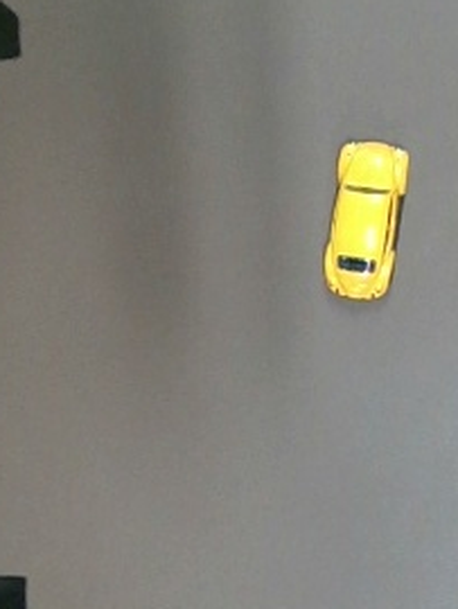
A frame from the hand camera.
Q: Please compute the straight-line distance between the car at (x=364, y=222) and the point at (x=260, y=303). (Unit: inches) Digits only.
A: 3.9
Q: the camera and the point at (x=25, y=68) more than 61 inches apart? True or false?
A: False
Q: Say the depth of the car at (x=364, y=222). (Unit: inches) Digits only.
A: 22.2
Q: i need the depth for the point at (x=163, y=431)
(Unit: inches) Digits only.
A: 24.5
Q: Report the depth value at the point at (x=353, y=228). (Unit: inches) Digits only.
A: 22.2
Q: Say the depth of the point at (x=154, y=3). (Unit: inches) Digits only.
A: 25.8
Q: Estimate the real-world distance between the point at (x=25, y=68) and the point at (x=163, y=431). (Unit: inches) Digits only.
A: 11.2
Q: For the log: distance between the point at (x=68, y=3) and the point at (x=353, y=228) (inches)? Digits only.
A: 11.0
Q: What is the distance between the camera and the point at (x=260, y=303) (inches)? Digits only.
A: 24.3
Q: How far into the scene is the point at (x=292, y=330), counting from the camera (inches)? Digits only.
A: 24.0
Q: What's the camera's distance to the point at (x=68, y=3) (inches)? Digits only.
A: 26.4
